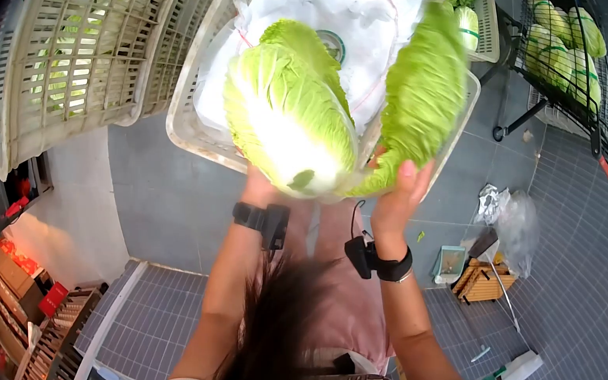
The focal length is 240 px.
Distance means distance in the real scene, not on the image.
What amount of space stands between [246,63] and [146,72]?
0.33m

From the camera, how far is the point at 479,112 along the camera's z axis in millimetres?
1163

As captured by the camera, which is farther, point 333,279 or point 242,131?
point 333,279

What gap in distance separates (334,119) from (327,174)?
6.2 centimetres

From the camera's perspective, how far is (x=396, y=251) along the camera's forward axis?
11.31 inches

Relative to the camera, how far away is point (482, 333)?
1.18m

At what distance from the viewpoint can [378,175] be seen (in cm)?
23.6

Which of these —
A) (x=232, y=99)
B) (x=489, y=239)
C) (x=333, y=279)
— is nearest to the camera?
(x=232, y=99)

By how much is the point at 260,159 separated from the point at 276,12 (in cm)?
32.6

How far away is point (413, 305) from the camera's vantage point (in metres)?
0.31

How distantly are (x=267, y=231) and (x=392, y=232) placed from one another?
0.591 feet

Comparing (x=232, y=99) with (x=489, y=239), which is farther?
(x=489, y=239)

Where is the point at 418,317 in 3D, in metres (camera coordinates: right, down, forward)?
(0.178, 0.199, 0.308)

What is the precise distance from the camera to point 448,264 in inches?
62.10

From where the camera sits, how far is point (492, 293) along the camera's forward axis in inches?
57.59

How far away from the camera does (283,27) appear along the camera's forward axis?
302 mm

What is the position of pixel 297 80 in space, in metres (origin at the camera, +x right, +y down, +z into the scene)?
(-0.007, -0.114, 0.233)

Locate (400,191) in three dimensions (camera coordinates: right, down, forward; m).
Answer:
(0.099, 0.001, 0.233)

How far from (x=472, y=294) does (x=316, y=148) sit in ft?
6.79

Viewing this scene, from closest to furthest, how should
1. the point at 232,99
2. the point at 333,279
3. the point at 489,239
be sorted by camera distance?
the point at 232,99 → the point at 333,279 → the point at 489,239

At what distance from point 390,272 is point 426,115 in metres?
0.22

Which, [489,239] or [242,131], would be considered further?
[489,239]

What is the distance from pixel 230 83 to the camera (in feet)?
0.85
